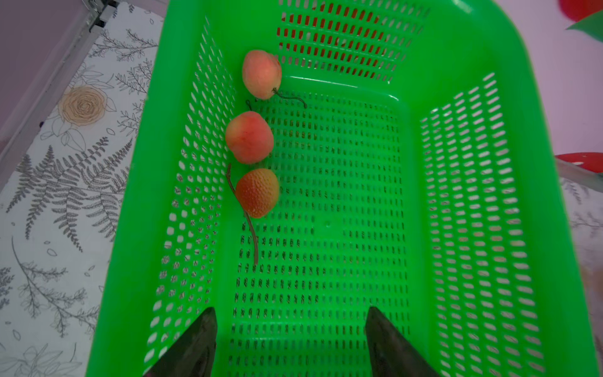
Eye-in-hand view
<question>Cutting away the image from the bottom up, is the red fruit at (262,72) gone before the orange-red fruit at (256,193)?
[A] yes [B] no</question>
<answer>B</answer>
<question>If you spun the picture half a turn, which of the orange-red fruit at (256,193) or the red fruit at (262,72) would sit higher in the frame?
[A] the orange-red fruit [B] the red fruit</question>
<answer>A</answer>
